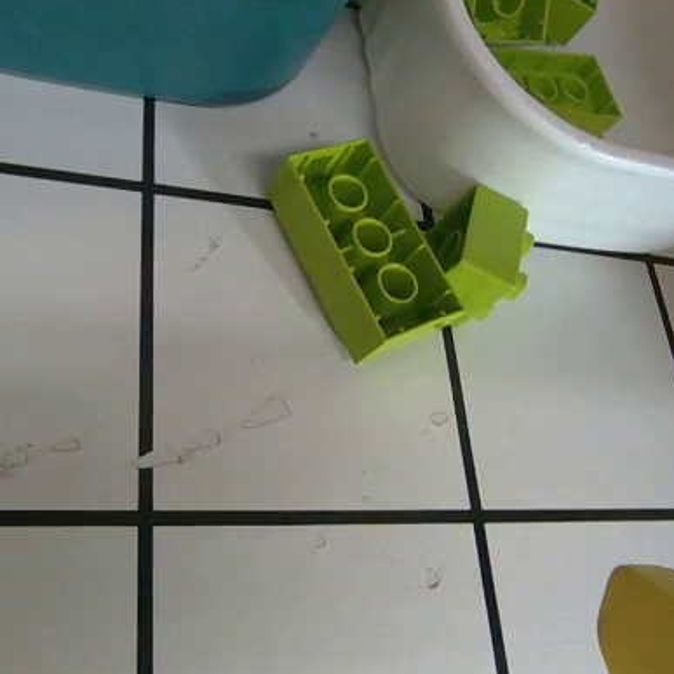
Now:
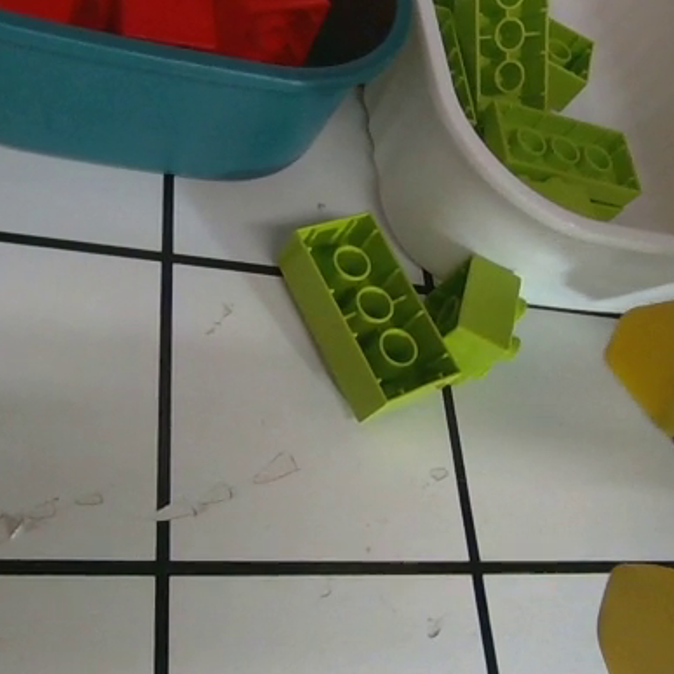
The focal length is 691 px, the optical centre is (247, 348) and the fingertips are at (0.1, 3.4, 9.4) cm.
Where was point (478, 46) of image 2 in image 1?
out of view
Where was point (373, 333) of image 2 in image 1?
[371, 268]
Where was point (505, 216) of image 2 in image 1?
[515, 140]
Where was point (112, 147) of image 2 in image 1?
[87, 64]
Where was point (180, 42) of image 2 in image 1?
out of view
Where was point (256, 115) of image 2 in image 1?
[248, 25]
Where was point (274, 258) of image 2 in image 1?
[263, 190]
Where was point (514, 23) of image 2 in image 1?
out of view
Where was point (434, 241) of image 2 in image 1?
[436, 171]
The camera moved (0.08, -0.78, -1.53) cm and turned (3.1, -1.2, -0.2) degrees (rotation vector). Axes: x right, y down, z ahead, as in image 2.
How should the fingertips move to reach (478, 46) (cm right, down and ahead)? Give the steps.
Same point in image 1: out of view, so can't triangulate
Estimated depth ≈ 26.9 cm
Right of the camera ≈ 9.1 cm
Down from the camera ≈ -11.9 cm
Offset = (right, down, depth) - fingertips = (9.1, -11.9, 26.9) - (0.1, 3.4, 9.4) = (9.0, -15.3, 17.5) cm
Between the fingers? no
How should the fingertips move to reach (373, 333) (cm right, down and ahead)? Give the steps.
Same point in image 1: (371, 268)
Lens distortion: small
With the camera's turn undone = (371, 268) rotated by (-3.1, 1.2, 0.2) degrees = (386, 306)
Shift in y = 306 - 333 = -27 px
Pixels from centre = 306 - 348 = -42 px
Depth = (focal length × move down - pixels from centre × move ahead) / shift = (691 × (-0.78) - (-42) × (-1.53)) / (-27) = (-538.98 - 64.26) / (-27) = -603.24 / (-27) = 22.3 cm
Right of the camera = (x - centre x) × depth / focal length = (373 - 247) × 22.3 / 691 = 4.1 cm
Down from the camera = (y - centre y) × depth / focal length = (333 - 348) × 22.3 / 691 = -0.5 cm
Offset = (right, down, depth) - fingertips = (4.1, -0.5, 22.3) - (0.1, 3.4, 9.4) = (4.0, -3.9, 12.9) cm
Between the fingers? no
